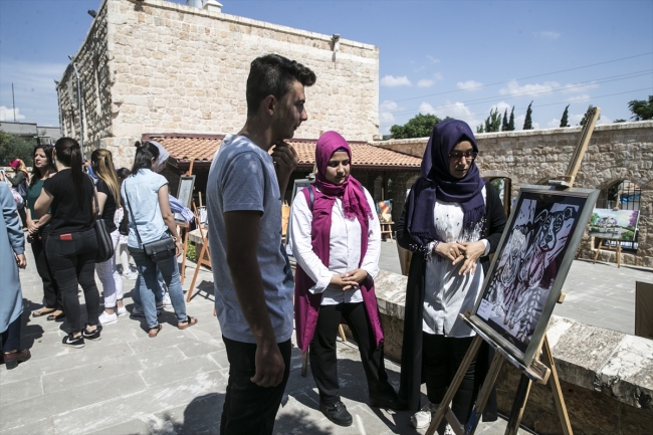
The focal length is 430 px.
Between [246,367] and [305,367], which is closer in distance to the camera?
[246,367]

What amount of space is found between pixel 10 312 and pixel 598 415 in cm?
447

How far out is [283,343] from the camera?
1.70 meters

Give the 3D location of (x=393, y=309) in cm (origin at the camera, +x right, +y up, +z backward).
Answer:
(55, -77, -355)

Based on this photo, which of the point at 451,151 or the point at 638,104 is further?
the point at 638,104

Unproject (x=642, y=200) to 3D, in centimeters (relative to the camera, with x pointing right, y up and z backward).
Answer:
(833, 45, -1131)

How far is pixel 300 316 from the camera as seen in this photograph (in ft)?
9.64

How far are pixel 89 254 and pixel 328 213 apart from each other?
2.77 m

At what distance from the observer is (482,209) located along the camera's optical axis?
2.56 meters

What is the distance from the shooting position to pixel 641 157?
36.2 feet

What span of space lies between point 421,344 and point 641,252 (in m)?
11.8

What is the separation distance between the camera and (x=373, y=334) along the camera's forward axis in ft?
9.69

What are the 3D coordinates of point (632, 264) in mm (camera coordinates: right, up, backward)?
(8348, -1288, -11711)

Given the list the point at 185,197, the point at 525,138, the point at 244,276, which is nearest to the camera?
the point at 244,276

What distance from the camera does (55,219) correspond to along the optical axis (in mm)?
4066

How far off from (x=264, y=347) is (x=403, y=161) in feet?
51.6

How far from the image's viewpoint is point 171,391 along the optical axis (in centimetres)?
336

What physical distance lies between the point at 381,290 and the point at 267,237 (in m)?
2.34

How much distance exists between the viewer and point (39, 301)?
6043 mm

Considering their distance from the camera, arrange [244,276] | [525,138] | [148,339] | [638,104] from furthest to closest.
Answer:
1. [638,104]
2. [525,138]
3. [148,339]
4. [244,276]

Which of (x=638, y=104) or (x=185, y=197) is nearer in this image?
(x=185, y=197)

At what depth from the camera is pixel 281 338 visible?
168 cm

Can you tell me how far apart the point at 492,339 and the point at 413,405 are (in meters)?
0.91
